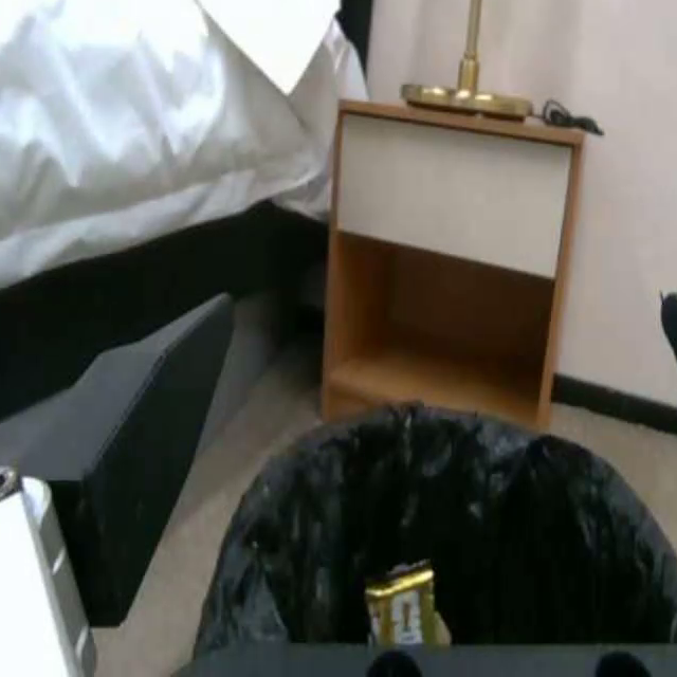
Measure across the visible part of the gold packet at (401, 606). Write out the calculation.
True size: about 4.8 cm
Opposite edges: (367, 610), (434, 603)
Apparent size = sqrt((434 - 367)^2 + (610 - 603)^2) = 67 px
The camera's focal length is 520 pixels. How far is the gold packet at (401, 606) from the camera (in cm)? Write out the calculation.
Depth = focal length * true size / apparent size = 520 * 4.8 / 67 = 37.3 cm
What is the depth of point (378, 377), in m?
0.977
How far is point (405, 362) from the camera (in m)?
1.041
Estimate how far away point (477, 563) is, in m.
0.412
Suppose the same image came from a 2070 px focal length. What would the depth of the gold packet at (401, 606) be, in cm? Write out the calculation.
Depth = focal length * true size / apparent size = 2070 * 4.8 / 67 = 148.3 cm
